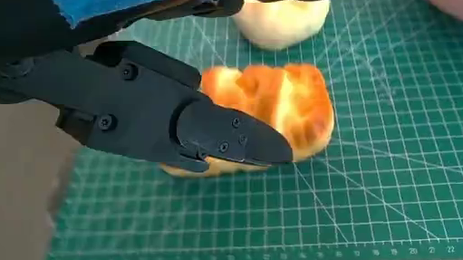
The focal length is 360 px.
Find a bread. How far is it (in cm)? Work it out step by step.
Pixel: (276, 25)
Edge pixels: (235, 22), (321, 25)
Size in pixels = √((321 − 235)² + (25 − 22)²) = 86 px
Real size ≈ 6.4 cm
Depth = focal length × real size ÷ size in pixels = 360 × 6.4 ÷ 86 = 26.8 cm
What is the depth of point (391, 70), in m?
0.251
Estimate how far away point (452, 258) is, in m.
0.180
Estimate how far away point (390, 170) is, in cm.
20.9
